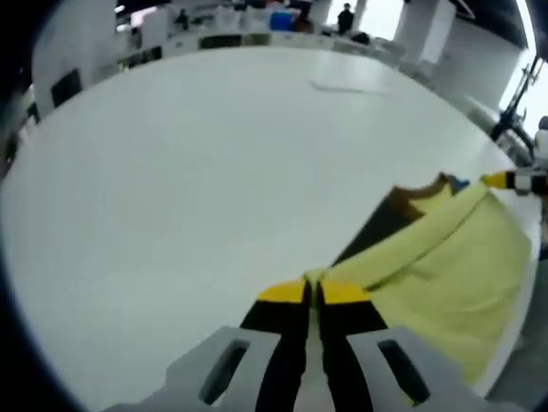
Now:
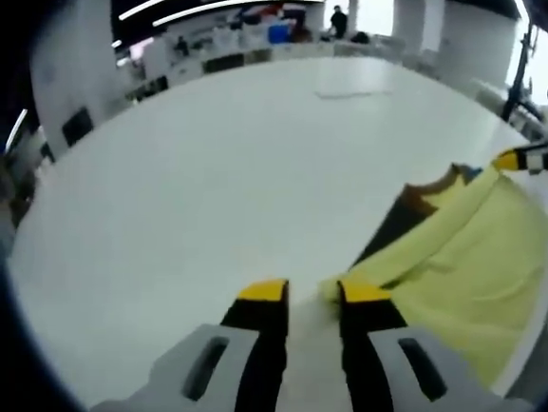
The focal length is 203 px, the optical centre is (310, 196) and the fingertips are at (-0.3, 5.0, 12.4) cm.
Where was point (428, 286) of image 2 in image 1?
[409, 291]
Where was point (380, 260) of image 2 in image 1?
[364, 260]
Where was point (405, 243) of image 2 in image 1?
[389, 245]
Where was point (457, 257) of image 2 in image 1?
[439, 266]
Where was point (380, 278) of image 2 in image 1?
[363, 279]
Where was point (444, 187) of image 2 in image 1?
[431, 194]
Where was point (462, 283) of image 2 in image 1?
[444, 292]
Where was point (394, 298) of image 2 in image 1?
[374, 300]
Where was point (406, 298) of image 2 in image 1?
[386, 300]
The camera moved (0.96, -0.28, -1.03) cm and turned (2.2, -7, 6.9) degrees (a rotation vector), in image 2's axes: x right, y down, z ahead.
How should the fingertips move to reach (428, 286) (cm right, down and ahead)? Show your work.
In image 1: (409, 291)
Lens distortion: too large to triangulate
Depth by eye ≈ 13.4 cm
Right of the camera ≈ 9.7 cm
Down from the camera ≈ 7.5 cm
From the fingertips = (right, down, depth) - fingertips = (9.7, 7.5, 13.4) - (-0.3, 5.0, 12.4) = (10.0, 2.5, 1.0) cm
Would closing now pinch that exact spot? no
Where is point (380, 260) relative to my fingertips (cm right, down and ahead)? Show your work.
In image 1: (364, 260)
Lens distortion: small
With the camera's turn undone = (364, 260) rotated by (-2.2, 7, -6.9) degrees = (401, 263)
Shift in x = 401 - 380 = 21 px
Pixels from centre = 401 - 310 = 91 px
Depth = (focal length * move right - pixels from centre * move ahead) / shift = (203 * 0.96 - 91 * (-1.03)) / 21 = (194.88 - (-93.73)) / 21 = 288.61 / 21 = 13.7 cm
Right of the camera ≈ 5.1 cm
Down from the camera ≈ 4.7 cm
From the fingertips = (right, down, depth) - fingertips = (5.1, 4.7, 13.7) - (-0.3, 5.0, 12.4) = (5.4, -0.3, 1.3) cm
Would closing now pinch that exact spot? no
